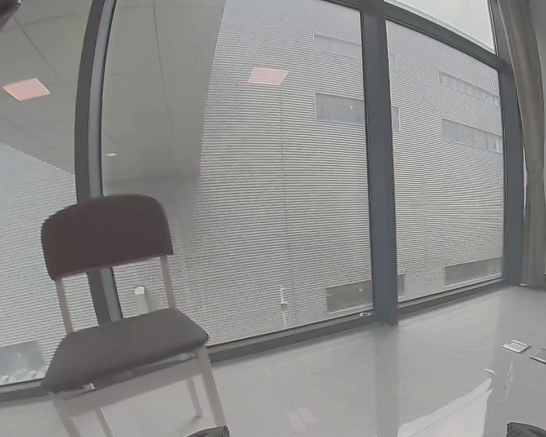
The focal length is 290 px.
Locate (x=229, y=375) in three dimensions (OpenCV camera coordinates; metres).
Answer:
(-0.231, 0.700, 1.249)

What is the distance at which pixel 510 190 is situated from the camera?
1992 millimetres

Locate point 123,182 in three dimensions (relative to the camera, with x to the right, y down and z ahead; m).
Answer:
(-0.701, -0.184, 1.389)

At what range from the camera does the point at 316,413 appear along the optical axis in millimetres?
874

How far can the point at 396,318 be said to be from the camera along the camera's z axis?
155.3 cm

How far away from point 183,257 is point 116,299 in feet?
1.234

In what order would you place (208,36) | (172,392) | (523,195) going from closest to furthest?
(172,392), (208,36), (523,195)

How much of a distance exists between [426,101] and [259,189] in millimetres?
1298

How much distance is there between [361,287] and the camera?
168.7cm

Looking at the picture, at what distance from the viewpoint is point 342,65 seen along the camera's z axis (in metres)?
1.688

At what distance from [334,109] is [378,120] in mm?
257

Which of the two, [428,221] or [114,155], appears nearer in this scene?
[114,155]

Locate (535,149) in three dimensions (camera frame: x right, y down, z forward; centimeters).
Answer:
(207.1, -71.1, 180.3)

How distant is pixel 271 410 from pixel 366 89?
1.757m

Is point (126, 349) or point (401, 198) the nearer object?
point (126, 349)

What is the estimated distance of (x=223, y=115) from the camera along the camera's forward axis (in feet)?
4.975

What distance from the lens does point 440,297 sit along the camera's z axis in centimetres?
175.2

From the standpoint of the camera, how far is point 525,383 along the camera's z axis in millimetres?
706

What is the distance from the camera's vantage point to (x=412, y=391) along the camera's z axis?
34.62 inches

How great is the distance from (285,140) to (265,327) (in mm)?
1000

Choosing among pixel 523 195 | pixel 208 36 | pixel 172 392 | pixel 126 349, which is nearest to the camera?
pixel 126 349

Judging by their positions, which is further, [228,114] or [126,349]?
[228,114]

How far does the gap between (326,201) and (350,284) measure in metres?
0.513
